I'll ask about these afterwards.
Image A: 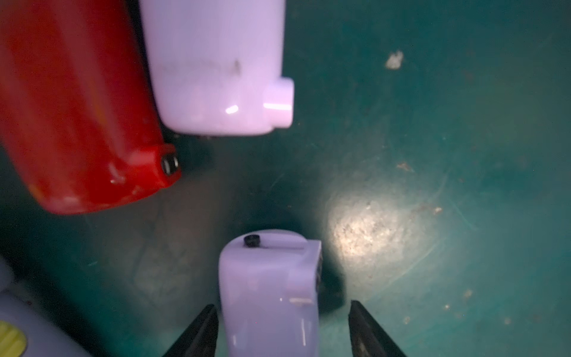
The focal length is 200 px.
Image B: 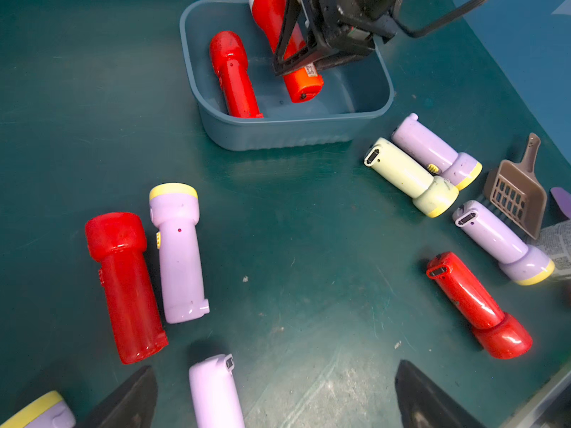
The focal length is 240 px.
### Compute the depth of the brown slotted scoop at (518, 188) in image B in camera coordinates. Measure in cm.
38.5

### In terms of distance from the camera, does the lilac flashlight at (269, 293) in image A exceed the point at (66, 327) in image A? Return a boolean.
false

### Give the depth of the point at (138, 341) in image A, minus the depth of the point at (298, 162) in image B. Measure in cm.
-20.6

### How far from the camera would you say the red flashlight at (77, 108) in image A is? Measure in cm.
4.9

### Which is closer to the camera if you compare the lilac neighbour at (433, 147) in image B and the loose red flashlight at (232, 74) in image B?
loose red flashlight

